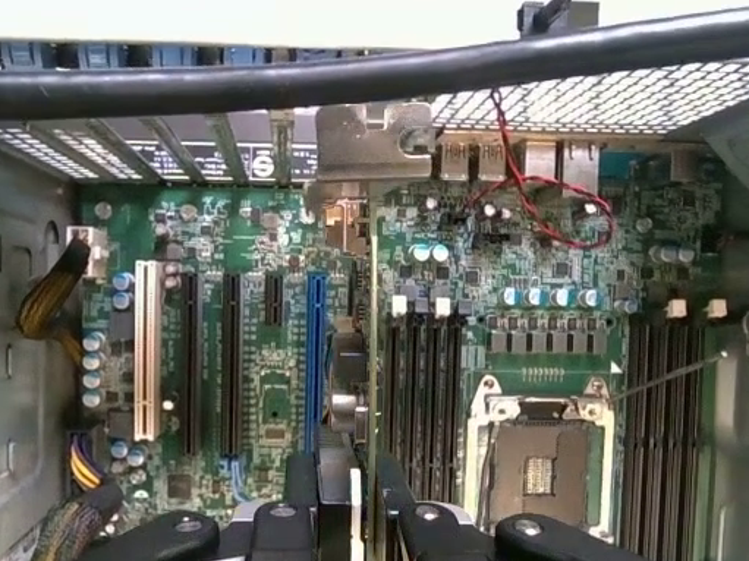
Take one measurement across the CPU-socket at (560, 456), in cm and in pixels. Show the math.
Actual size ≈ 7.7 cm
Edge pixels: (465, 453), (613, 458)
Apparent size = √((613 − 465)² + (458 − 453)²) = 148 px
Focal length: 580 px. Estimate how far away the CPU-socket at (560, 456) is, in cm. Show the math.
Depth = focal length × actual size ÷ apparent size = 580 × 7.7 ÷ 148 = 30.2 cm
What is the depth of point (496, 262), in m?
0.288
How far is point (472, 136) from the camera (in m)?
0.254
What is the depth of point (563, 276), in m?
0.288
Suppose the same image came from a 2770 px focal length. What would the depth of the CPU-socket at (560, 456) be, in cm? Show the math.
Depth = focal length × actual size ÷ apparent size = 2770 × 7.7 ÷ 148 = 144.1 cm
